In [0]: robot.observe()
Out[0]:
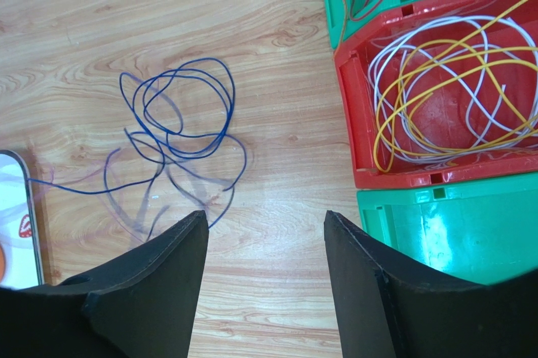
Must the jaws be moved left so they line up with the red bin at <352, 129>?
No.
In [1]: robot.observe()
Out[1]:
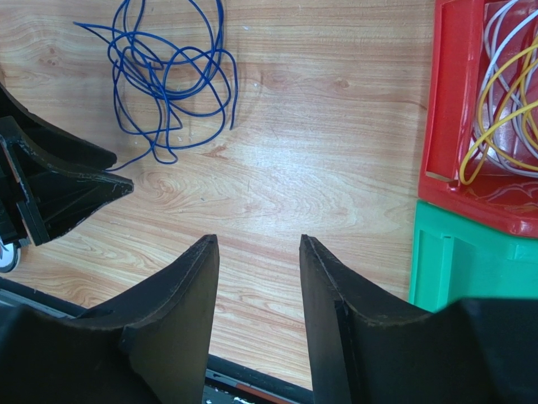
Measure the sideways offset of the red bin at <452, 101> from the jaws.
Probably 10.2 cm right.
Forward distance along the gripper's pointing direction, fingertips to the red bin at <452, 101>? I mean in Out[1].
Estimated 7.8 cm.
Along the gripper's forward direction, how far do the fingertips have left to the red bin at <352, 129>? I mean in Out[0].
Roughly 12.5 cm ahead of the tips.
